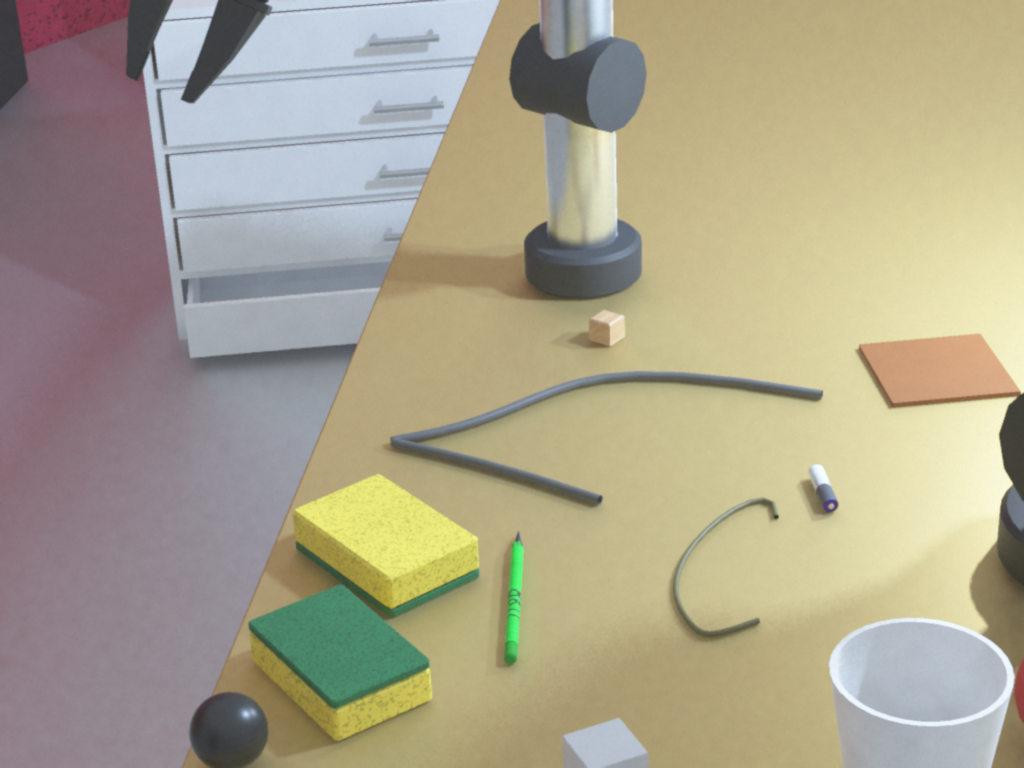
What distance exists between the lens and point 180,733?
2.328 meters

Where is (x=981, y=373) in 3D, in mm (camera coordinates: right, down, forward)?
(337, -8, 1482)

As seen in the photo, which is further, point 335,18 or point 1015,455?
point 335,18

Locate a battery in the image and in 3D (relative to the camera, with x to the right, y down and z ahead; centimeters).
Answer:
[823,488], at (20.2, 6.8, 134.0)

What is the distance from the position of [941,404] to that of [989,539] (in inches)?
6.94

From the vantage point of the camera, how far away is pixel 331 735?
45.09 inches

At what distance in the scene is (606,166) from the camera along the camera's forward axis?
1.600 metres

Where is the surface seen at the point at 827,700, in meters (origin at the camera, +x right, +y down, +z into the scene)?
(0.177, 0.177, 1.159)

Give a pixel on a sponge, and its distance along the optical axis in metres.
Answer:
(386,545), 1.266 metres

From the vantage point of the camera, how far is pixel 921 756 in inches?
39.18

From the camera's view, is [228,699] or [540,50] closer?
[228,699]

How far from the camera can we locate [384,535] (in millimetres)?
1276

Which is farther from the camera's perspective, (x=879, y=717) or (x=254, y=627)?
(x=254, y=627)

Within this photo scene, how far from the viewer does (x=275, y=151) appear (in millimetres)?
3067

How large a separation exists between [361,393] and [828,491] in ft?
1.186

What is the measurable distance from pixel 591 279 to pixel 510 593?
42.1 cm

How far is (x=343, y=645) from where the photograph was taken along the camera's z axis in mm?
1177

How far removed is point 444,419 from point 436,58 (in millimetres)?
1643

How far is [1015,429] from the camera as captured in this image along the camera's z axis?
1.213m
